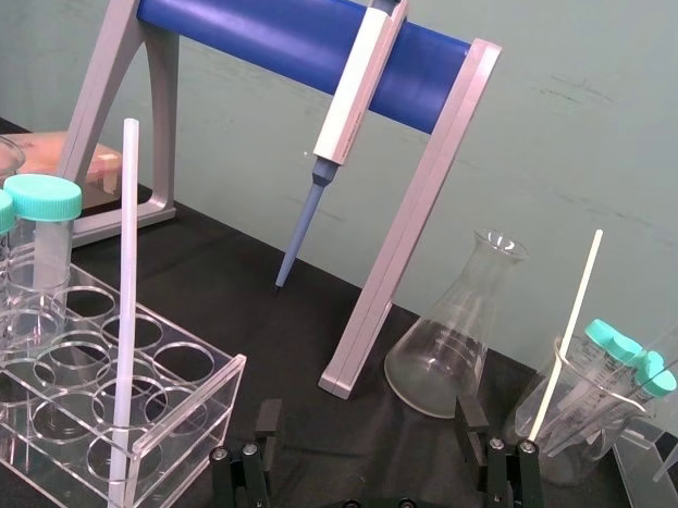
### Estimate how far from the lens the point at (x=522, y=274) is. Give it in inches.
The depth is 26.2 inches.

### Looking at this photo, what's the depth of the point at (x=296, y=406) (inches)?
Looks like 12.4 inches.

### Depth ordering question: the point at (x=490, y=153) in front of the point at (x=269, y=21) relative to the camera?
nope

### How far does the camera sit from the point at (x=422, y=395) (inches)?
About 13.4 inches.

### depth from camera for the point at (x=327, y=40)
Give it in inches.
Roughly 12.5 inches.

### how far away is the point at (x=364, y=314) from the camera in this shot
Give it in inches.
Roughly 12.7 inches.

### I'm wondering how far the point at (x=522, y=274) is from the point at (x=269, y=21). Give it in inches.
20.6 inches or so.

